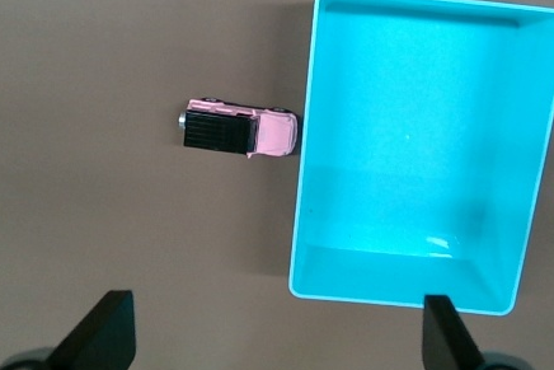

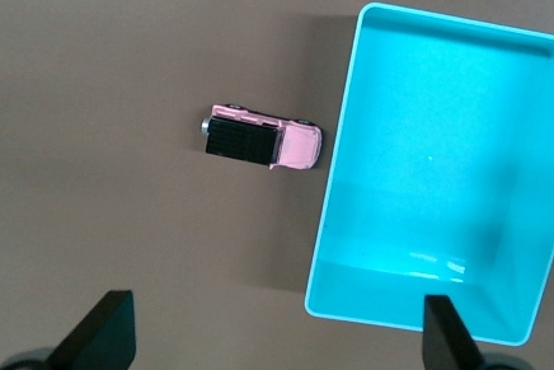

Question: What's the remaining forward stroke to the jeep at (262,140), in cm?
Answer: 35 cm

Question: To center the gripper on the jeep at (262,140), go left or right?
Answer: left

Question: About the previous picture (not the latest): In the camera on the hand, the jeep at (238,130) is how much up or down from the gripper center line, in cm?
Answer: up by 1 cm

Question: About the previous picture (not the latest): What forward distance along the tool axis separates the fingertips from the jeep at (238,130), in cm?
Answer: 36 cm

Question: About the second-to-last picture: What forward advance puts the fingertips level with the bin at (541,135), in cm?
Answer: 28 cm

